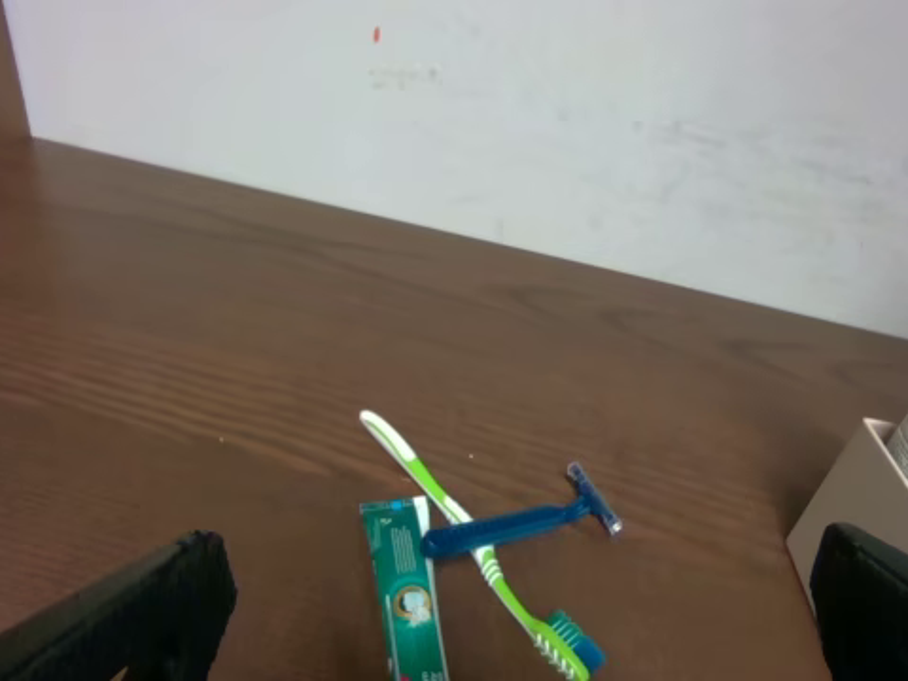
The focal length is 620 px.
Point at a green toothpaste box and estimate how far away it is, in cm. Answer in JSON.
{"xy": [396, 521], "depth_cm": 29.1}
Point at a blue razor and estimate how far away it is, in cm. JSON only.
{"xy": [454, 540], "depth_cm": 28.5}
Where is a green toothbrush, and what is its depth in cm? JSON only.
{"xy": [555, 634], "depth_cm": 26.0}
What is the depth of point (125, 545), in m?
0.267
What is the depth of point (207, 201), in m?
0.578
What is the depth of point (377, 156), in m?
0.592
